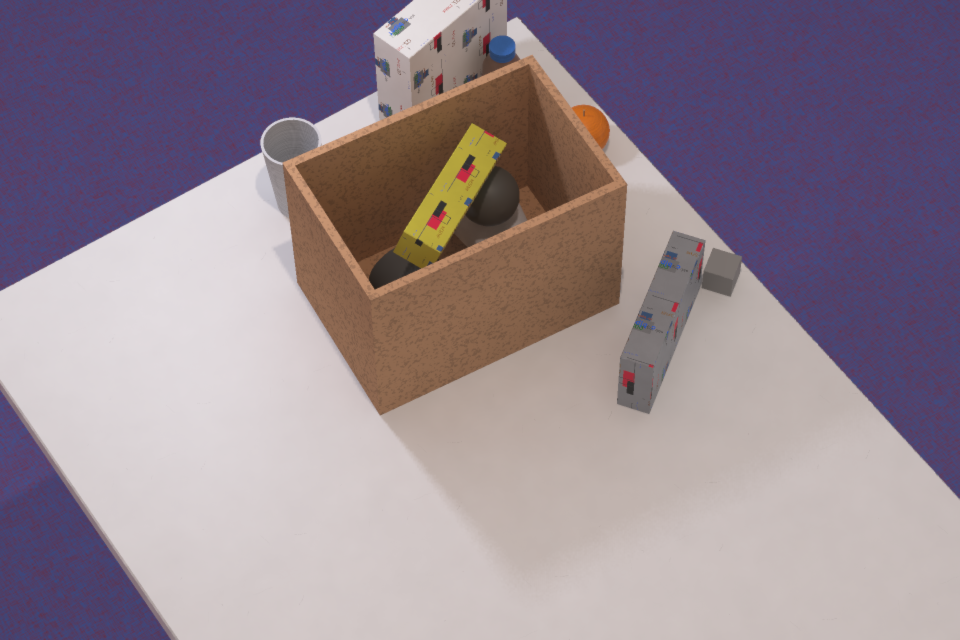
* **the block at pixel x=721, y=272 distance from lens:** 2.72 m.
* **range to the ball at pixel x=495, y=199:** 2.65 m.
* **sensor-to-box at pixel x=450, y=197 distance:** 2.56 m.
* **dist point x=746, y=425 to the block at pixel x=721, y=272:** 0.18 m.
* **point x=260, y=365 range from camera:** 2.70 m.
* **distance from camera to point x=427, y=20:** 2.73 m.
